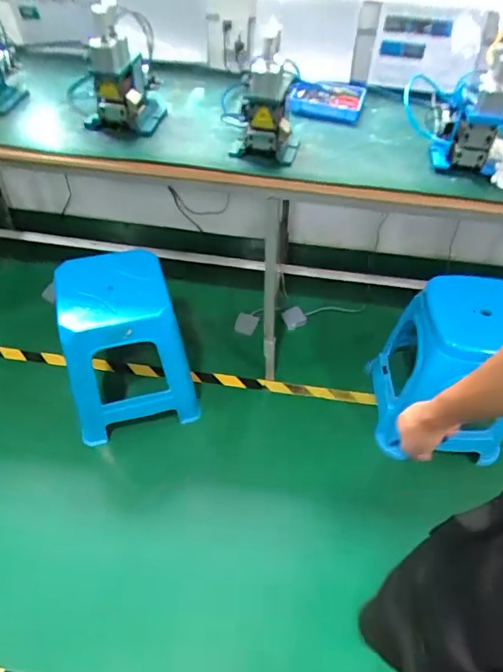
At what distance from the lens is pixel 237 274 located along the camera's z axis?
1903mm

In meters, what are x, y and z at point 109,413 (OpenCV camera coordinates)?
(-0.409, 0.223, 1.368)

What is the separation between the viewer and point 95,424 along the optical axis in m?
1.37

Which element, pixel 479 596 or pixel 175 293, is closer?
pixel 479 596

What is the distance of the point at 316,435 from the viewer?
5.219 ft

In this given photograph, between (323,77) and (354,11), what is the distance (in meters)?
0.19

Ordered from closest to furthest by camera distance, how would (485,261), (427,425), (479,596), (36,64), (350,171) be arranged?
1. (479,596)
2. (427,425)
3. (350,171)
4. (36,64)
5. (485,261)

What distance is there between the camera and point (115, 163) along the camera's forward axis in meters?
1.10

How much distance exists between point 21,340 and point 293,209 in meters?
1.04

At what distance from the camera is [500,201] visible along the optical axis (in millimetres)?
1063

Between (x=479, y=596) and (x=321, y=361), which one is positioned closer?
(x=479, y=596)

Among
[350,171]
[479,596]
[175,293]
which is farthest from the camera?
[175,293]

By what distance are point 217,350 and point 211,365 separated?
60mm

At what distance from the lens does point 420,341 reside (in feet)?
4.68

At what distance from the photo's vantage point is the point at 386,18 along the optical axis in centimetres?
118.0

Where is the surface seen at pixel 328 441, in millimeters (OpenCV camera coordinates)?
(256, 353, 1594)

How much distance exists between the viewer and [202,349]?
1.60 metres

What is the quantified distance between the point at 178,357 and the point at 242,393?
1.148ft

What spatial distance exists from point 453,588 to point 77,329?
99.6 cm

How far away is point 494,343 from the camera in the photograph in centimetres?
148.5

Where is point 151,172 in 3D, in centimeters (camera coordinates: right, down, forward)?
(-23.4, -38.2, 112.6)

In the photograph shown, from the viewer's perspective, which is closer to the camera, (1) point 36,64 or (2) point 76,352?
(2) point 76,352

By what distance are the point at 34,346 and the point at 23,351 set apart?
2.19 inches
